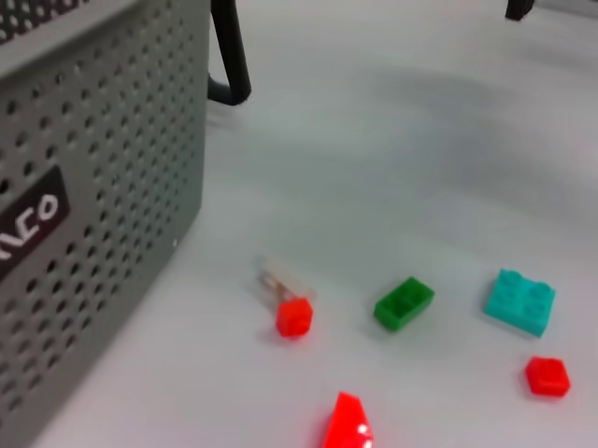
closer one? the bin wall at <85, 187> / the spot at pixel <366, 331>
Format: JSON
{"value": "bin wall at <85, 187>"}
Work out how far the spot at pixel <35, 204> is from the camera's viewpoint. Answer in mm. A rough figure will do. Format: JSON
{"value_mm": 179}
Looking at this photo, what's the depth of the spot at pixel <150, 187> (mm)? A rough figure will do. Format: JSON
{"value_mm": 254}
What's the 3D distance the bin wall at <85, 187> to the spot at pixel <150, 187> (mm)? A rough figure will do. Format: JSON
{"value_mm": 52}
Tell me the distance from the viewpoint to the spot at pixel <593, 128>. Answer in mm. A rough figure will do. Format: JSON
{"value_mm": 489}
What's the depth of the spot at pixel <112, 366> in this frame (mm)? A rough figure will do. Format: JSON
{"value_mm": 265}
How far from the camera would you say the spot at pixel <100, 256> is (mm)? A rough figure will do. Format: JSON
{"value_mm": 226}
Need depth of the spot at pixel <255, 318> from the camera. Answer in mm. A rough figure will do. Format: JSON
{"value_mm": 295}
